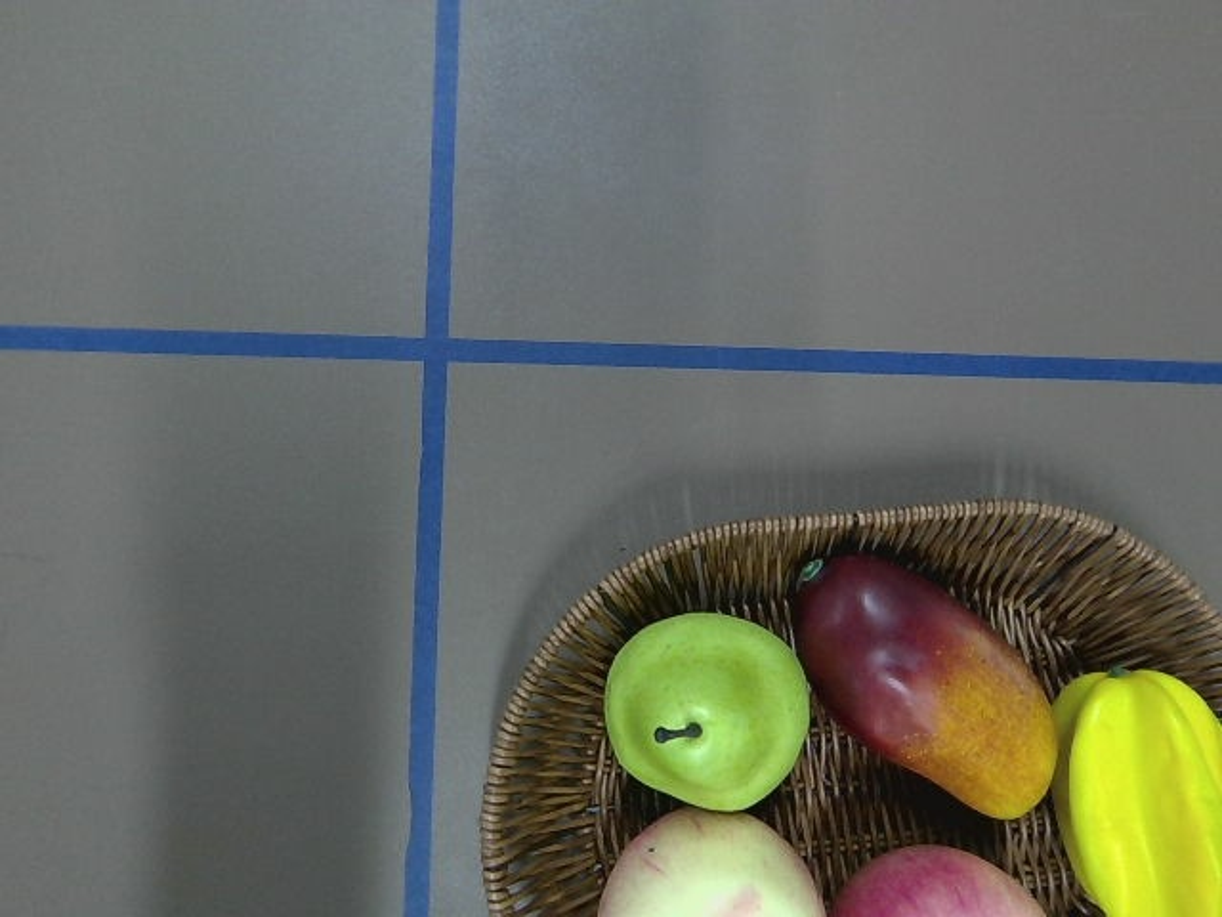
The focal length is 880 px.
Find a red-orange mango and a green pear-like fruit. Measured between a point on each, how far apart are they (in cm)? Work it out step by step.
Red-orange mango: at (927, 677), depth ≈ 31.3 cm
Green pear-like fruit: at (707, 713), depth ≈ 30.1 cm
Difference in the image plane ≈ 8.0 cm
Depth difference = 31.3 − 30.1 = 1.2 cm
Distance = √(difference in the image plane² + depth difference²) = √(8.0² + 1.2²) = 8.1 cm
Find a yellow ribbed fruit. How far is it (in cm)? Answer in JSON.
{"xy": [1137, 791], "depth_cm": 31.4}
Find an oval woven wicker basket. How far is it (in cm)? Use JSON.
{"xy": [556, 709], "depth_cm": 34.3}
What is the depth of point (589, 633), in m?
0.337
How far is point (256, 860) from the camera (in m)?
0.354
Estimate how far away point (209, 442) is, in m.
0.365
